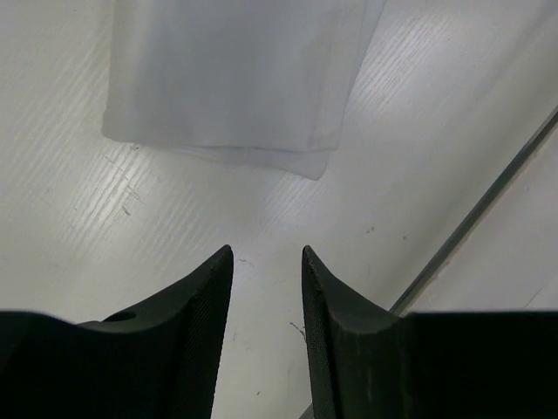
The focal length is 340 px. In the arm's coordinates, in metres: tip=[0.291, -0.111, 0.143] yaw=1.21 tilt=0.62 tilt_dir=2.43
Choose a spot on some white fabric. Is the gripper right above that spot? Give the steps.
White fabric: pixel (242, 80)
Spot straight below the gripper: (232, 184)
Error right in the picture: about 0.009 m
Error up in the picture: about 0.077 m
Picture right, in the arm's axes = (cos(yaw), sin(yaw)) = (cos(1.21), sin(1.21)) = (0.353, 0.936)
Picture up, in the arm's axes = (-sin(yaw), cos(yaw)) = (-0.936, 0.353)
Move = error right * picture right + error up * picture up = 0.009 * (0.353, 0.936) + 0.077 * (-0.936, 0.353) = (-0.069, 0.036) m
Goal = tip + move = (0.291, -0.111) + (-0.069, 0.036) = (0.222, -0.075) m
Length of the move = sqrt((-0.069)^2 + 0.036^2) = 0.078 m
Lined up (within 0.02 m)? 0.078 >= 0.02, so no
